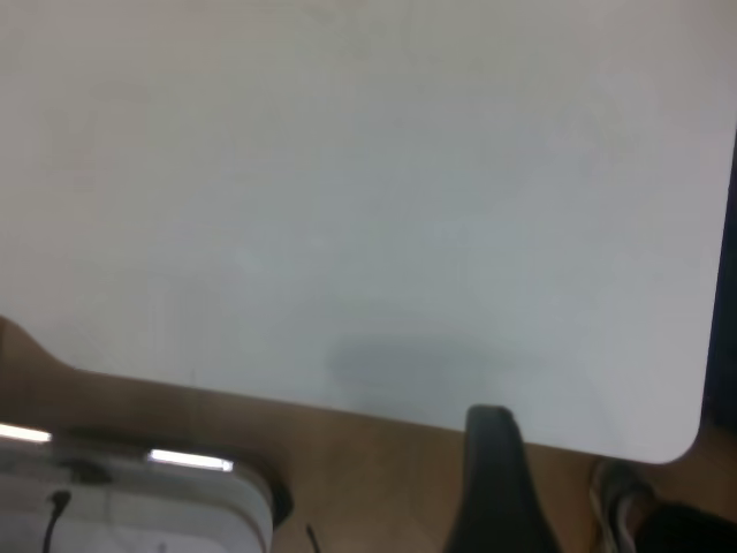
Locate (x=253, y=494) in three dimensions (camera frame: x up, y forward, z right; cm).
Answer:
(-12.4, 41.2, -6.3)

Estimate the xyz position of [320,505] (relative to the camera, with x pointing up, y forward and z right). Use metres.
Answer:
(-0.136, 0.429, -0.025)

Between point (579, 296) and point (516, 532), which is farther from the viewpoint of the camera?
point (579, 296)

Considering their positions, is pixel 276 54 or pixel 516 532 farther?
pixel 276 54

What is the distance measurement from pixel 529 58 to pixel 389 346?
0.694 feet

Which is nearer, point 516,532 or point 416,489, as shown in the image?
point 516,532

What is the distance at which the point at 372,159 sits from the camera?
0.45 meters

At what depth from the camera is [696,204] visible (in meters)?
0.47

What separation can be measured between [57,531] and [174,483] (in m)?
0.07

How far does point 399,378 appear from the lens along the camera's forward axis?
44.1cm

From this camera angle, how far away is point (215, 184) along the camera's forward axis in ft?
1.44

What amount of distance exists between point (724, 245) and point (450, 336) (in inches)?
7.66

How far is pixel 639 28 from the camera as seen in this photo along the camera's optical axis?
0.47 metres

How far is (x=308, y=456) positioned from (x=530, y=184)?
225 mm

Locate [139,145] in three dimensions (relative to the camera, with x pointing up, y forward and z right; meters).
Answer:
(0.085, 0.438, -0.138)

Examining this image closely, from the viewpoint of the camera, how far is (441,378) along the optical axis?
17.46 inches

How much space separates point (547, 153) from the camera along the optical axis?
0.46m

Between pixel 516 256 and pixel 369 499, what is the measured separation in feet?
0.59

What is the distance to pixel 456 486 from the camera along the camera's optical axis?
43.8 centimetres

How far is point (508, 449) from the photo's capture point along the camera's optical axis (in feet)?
0.35

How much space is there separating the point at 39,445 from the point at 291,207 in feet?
0.67
